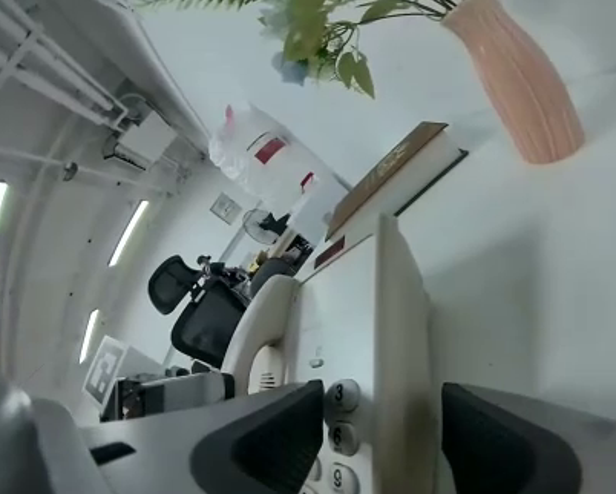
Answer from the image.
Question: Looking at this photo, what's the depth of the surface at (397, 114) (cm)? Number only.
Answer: 42.3

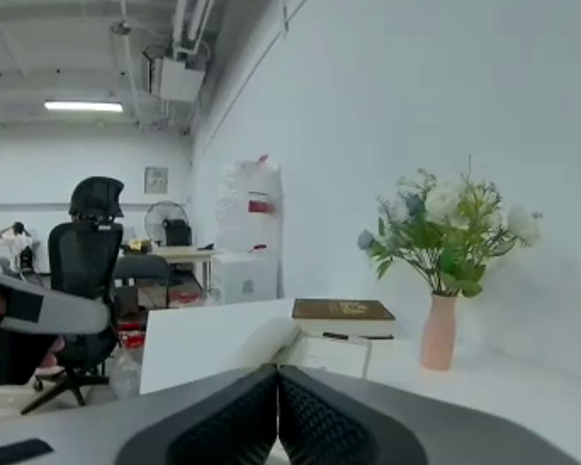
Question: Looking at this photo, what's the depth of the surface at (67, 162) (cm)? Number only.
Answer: 378.6

